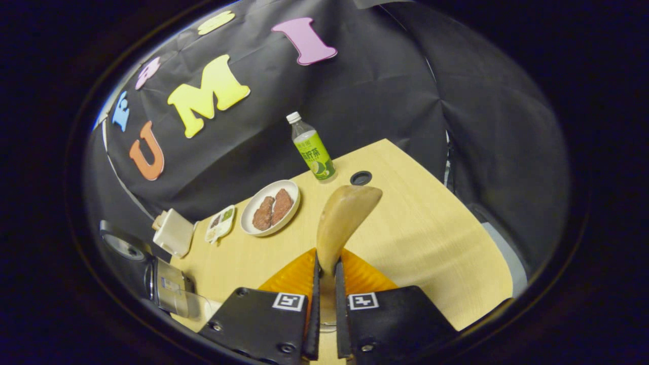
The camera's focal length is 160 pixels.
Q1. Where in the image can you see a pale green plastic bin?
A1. not visible

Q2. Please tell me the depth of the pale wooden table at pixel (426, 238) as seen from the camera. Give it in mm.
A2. 207 millimeters

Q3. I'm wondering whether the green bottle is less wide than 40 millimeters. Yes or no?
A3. no

